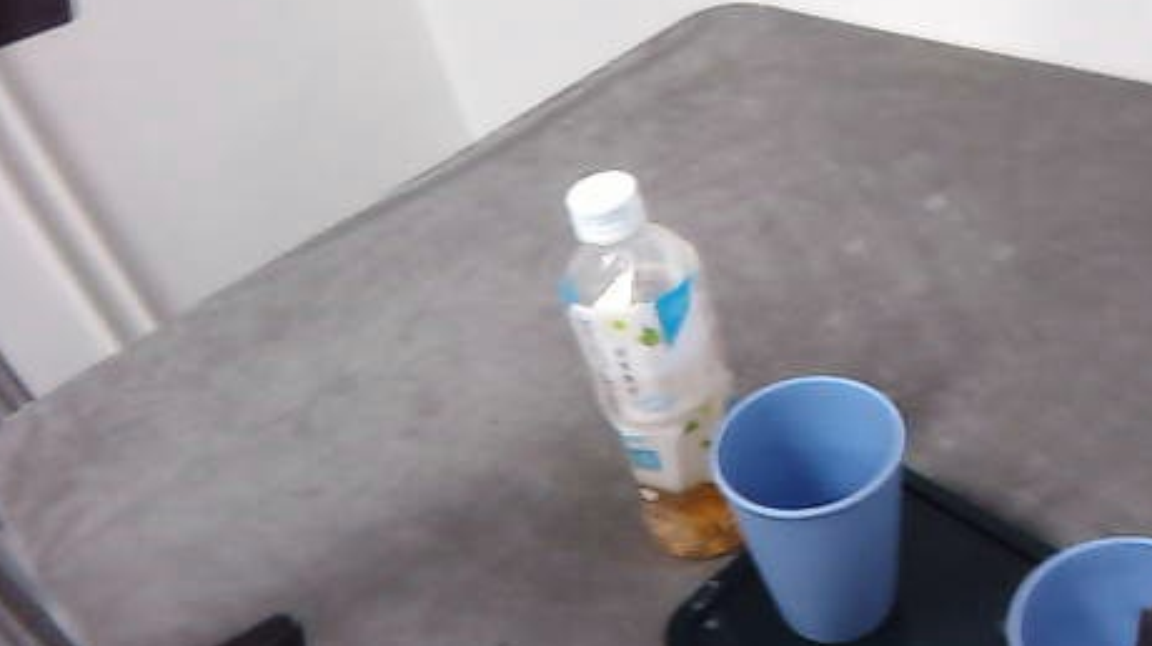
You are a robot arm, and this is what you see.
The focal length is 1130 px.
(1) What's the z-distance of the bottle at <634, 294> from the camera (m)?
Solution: about 0.478 m
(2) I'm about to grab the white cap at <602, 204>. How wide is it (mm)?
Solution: about 30 mm
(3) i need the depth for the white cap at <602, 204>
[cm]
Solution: about 46.4 cm
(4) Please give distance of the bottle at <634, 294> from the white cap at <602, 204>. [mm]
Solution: about 41 mm
